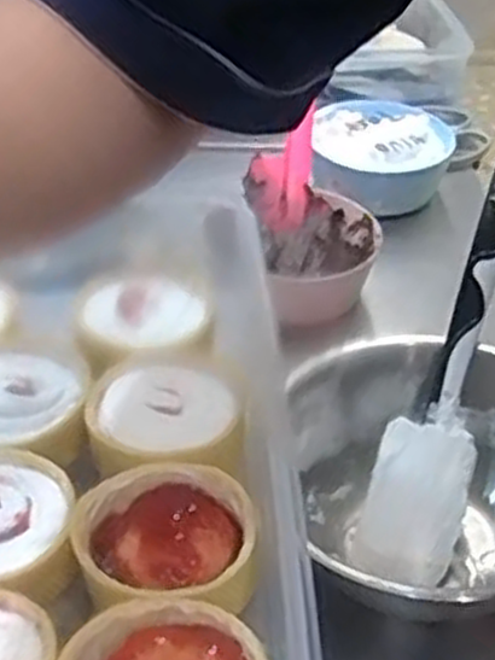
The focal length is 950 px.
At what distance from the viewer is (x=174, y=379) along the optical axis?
1.365 ft

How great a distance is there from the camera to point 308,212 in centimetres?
65.6

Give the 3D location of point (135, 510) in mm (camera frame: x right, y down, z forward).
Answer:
(-44, 72, 378)

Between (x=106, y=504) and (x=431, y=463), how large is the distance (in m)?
0.175

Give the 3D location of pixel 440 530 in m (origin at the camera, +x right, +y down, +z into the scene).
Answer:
(0.094, 0.098, 0.454)

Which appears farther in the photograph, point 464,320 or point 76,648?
point 464,320

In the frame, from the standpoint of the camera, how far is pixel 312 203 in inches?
25.88

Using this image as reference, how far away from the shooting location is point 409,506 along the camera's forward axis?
0.459 m

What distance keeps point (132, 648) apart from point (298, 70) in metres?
0.209

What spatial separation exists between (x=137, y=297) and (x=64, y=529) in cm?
14.2

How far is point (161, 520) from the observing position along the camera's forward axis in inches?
14.81

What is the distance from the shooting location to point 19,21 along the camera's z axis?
313mm

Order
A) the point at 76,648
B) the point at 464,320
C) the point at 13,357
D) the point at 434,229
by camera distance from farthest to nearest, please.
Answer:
1. the point at 434,229
2. the point at 464,320
3. the point at 13,357
4. the point at 76,648

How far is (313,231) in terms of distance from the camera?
647mm

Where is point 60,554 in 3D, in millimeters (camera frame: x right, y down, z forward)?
(-68, 83, 349)

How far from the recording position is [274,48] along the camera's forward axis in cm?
33.1

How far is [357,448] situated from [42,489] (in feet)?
0.635

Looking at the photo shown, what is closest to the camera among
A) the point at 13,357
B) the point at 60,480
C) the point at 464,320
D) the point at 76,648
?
the point at 76,648

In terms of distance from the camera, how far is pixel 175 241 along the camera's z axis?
0.471 meters

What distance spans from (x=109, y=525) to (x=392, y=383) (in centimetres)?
19.9

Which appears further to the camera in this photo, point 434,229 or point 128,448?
point 434,229

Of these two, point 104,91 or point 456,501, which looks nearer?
point 104,91

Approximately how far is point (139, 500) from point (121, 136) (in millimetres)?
145
